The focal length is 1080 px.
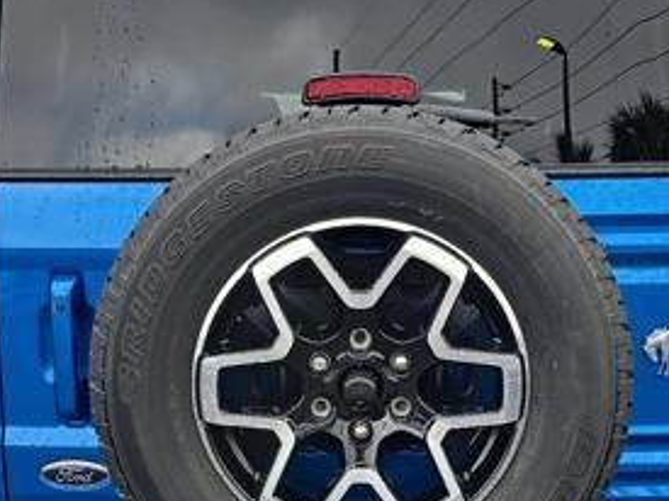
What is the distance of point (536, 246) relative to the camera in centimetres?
190

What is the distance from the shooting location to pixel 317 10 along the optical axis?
239 cm

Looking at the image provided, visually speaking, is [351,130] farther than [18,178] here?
No

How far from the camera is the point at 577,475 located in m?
1.88

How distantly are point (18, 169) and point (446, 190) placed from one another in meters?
0.96

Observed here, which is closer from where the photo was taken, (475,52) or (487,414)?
(487,414)

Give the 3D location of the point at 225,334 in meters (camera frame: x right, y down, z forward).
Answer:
(-0.20, 0.16, 2.00)

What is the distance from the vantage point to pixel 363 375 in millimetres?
1931

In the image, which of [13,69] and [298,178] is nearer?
[298,178]

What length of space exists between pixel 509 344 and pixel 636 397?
436mm

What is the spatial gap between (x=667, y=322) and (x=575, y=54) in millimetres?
608

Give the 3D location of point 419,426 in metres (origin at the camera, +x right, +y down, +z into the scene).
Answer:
(0.15, 0.32, 1.94)

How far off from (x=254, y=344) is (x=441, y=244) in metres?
0.40

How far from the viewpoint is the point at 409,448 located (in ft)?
6.62

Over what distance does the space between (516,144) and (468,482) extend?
0.75 metres

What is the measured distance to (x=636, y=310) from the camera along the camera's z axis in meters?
2.19

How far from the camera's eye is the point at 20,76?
2398mm

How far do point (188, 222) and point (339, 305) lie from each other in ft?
1.02

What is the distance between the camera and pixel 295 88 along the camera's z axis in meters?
2.40

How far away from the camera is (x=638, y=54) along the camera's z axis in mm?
2358

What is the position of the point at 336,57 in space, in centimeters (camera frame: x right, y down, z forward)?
(1, -41, 239)
